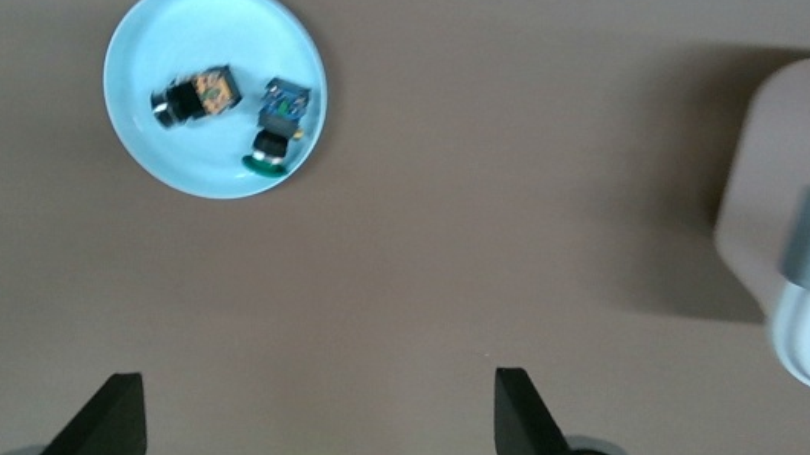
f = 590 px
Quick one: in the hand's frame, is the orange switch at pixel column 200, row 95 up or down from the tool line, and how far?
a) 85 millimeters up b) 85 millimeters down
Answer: a) 85 millimeters up
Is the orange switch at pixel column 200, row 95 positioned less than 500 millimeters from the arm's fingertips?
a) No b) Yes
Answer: b) Yes
